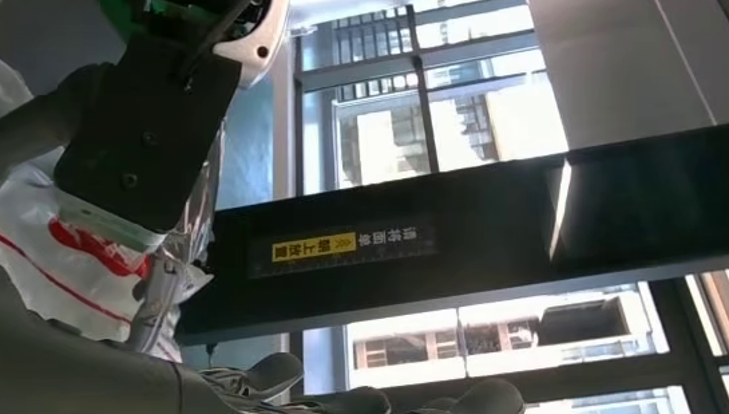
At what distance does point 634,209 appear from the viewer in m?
0.57

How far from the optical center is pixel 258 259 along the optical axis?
0.64 m

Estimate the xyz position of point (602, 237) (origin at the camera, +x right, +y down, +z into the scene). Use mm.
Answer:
(235, 31, 566)

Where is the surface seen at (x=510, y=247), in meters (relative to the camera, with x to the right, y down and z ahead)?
(0.148, 0.041, 0.584)

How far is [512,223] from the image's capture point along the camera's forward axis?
1.959ft

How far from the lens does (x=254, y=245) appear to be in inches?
25.68

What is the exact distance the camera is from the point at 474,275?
579 millimetres

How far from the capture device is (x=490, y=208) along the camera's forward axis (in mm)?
611

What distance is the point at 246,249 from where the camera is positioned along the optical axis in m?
0.65

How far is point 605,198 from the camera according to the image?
585 millimetres

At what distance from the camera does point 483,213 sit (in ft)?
2.00
